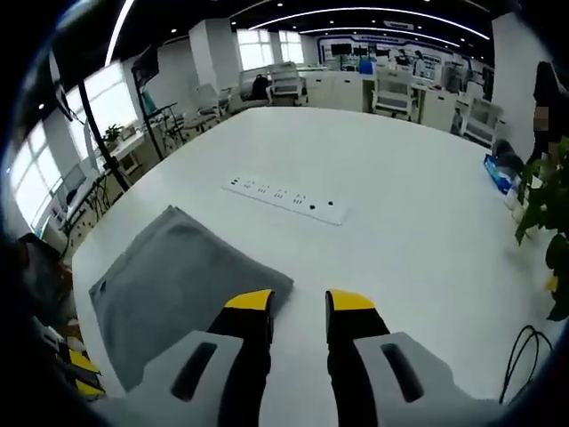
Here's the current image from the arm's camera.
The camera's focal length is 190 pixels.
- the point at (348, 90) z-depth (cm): 195
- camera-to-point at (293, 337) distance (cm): 18
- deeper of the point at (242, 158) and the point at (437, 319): point at (242, 158)
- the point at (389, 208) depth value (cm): 30
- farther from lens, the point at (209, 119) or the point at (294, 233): point at (209, 119)
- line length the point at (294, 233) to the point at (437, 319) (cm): 25
